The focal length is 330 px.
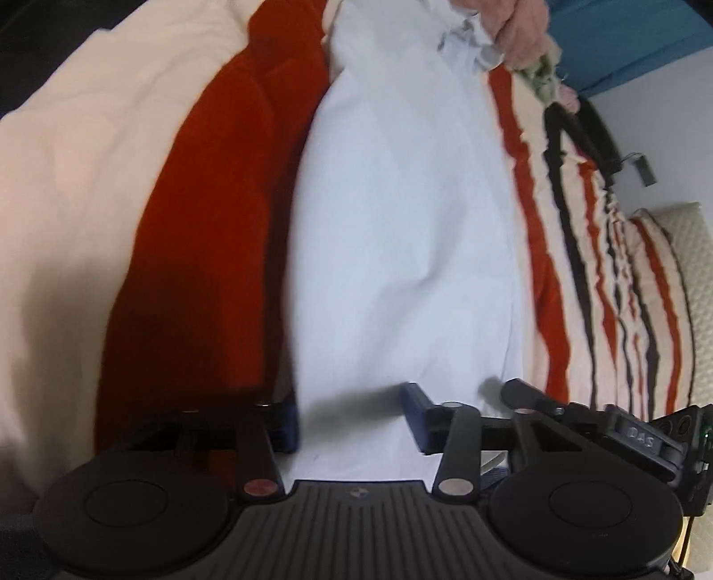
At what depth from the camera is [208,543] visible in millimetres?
47

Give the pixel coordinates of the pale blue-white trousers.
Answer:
[401,232]
